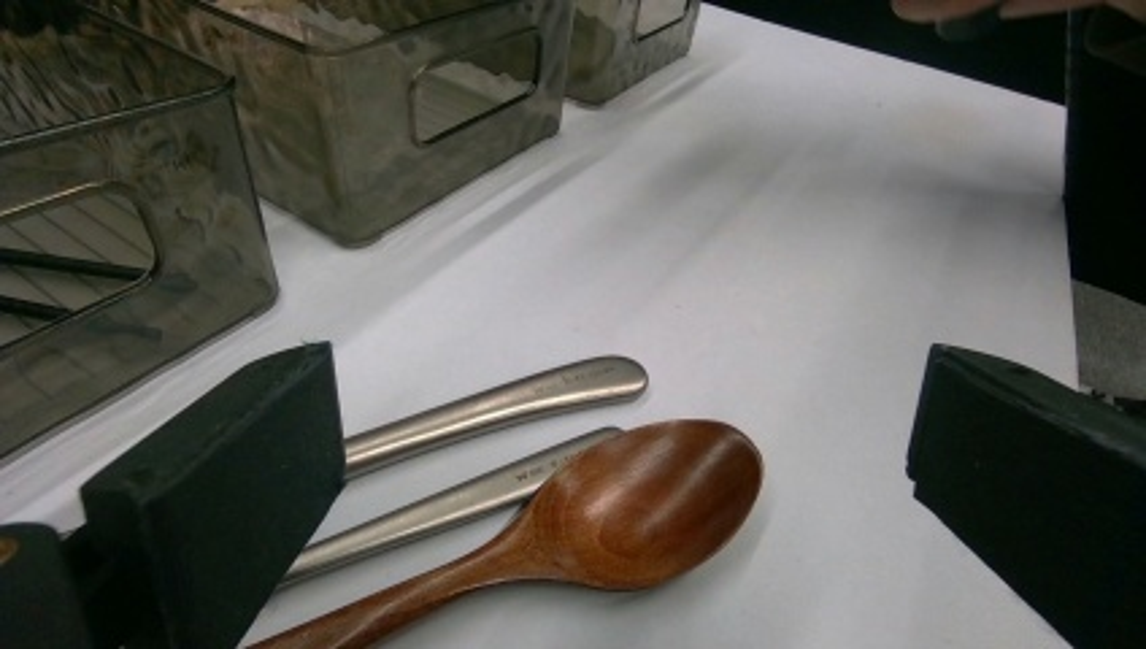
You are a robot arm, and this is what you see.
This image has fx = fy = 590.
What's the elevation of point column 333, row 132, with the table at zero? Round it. 5 centimetres.
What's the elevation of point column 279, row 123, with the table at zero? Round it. 4 centimetres.
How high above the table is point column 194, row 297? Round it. 2 centimetres.
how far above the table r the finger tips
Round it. 7 centimetres.
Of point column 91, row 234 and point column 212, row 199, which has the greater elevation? Point column 212, row 199.
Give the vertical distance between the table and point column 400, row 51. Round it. 7 centimetres.
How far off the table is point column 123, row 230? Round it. 0 centimetres.
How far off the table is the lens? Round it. 15 centimetres.
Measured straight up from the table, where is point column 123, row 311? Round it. 3 centimetres.
